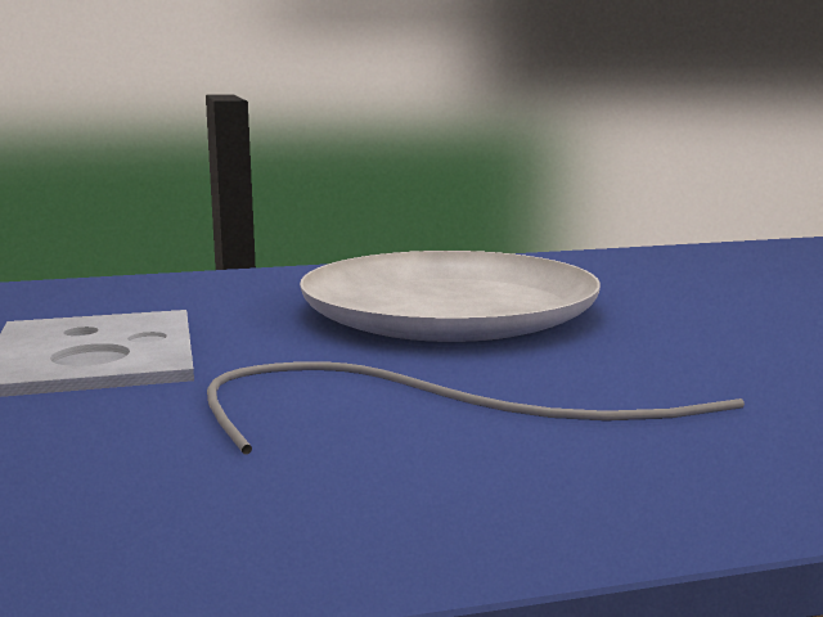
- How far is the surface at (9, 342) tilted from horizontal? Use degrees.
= 0
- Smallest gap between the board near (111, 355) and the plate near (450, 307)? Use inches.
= 4
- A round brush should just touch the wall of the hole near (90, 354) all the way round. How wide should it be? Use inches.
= 2
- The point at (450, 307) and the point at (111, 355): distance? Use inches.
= 11
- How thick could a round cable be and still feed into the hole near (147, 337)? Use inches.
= 1
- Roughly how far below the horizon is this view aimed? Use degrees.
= 15
